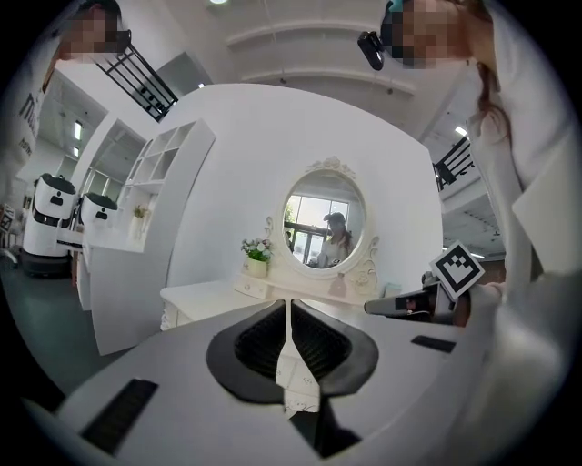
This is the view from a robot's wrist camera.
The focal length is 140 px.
Of the point at <276, 116> and the table at pixel <205, 296>, which sits deeper in the scene? Tell me briefly.

It's the point at <276, 116>.

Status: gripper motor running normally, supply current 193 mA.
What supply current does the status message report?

The reported supply current is 193 mA.

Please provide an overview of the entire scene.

A fisheye view from a gripper with dark jaws faces a white dressing table with an ornate oval mirror and a potted plant. A person stands on each side, and a square black-and-white marker is visible on the right. White shelving and white machines with dark tops appear on the left.

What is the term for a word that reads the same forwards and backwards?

Such a word is called a palindrome.

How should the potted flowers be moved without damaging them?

Grasp the pot gently around its sides and keep it upright, avoiding contact with the blossoms and leaves.

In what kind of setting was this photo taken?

A bright indoor space with white walls

